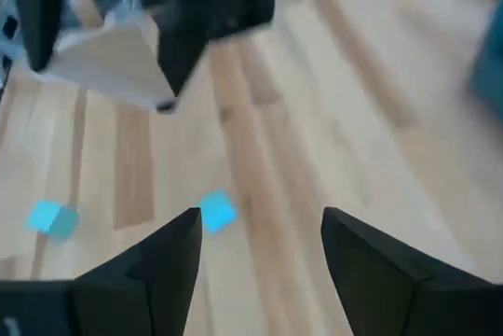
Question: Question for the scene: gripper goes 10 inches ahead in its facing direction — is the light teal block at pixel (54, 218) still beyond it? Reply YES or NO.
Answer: NO

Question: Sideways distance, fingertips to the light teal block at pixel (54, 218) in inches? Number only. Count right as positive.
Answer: -7.7

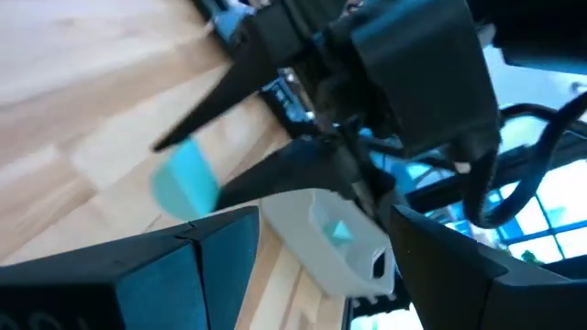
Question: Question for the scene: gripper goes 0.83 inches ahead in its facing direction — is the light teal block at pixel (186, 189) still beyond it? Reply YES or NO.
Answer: YES

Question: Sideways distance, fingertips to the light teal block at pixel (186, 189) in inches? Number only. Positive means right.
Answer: -2.5

